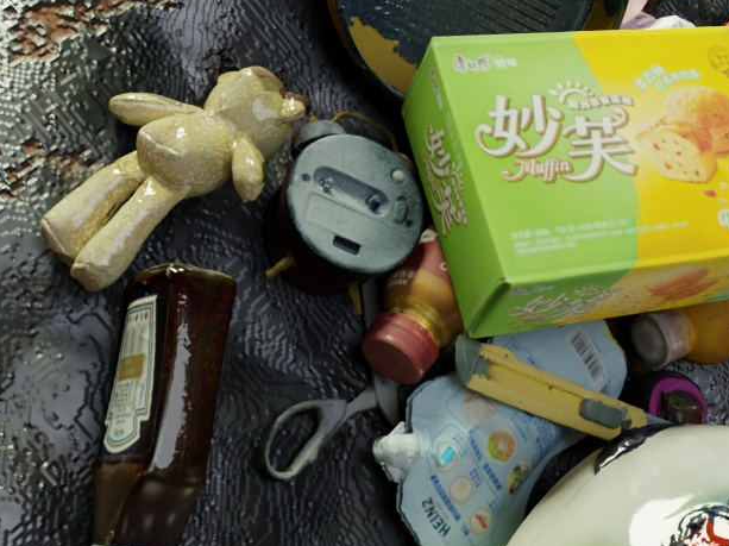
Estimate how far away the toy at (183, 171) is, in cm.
57.8
